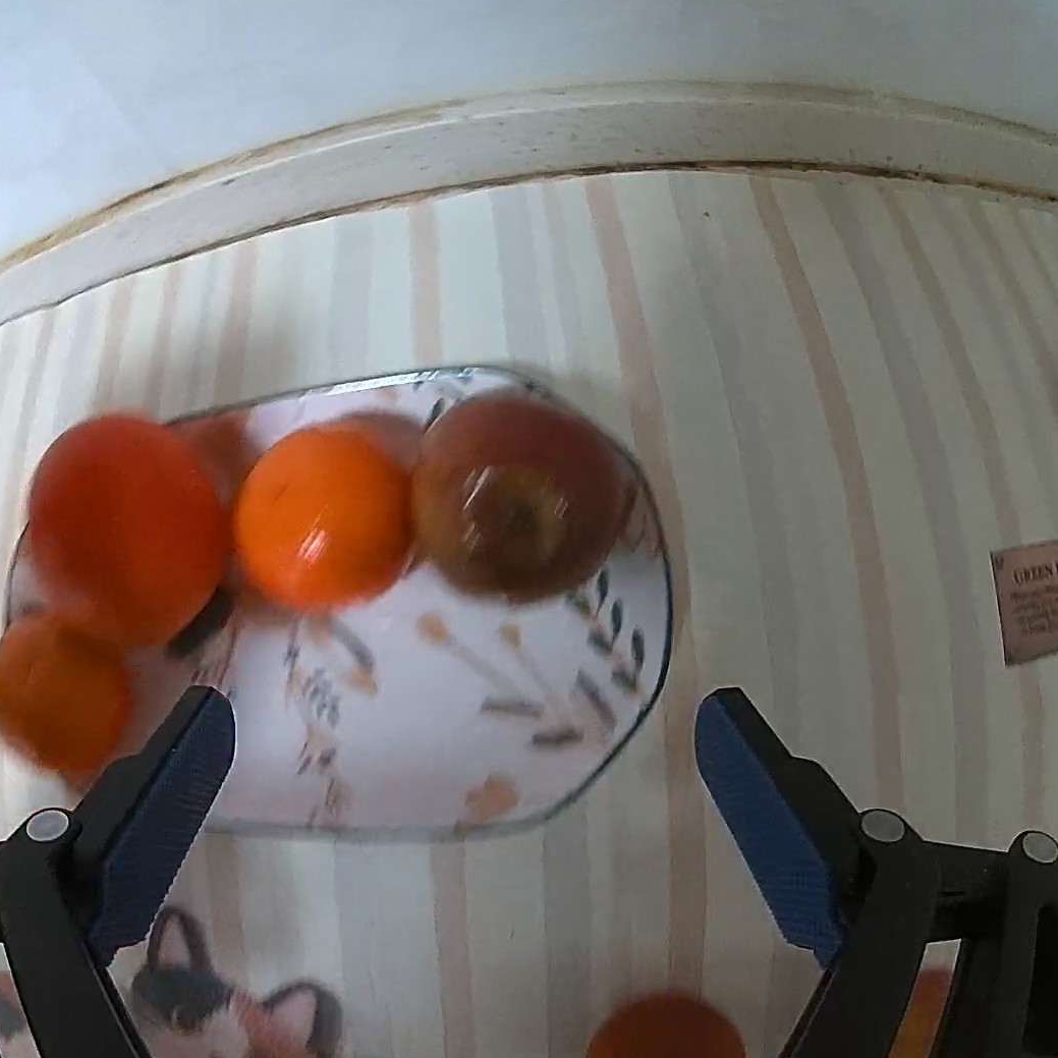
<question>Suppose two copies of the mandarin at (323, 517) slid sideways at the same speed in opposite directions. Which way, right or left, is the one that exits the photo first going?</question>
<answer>Left</answer>
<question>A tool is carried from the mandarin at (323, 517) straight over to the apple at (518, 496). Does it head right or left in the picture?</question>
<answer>Right</answer>
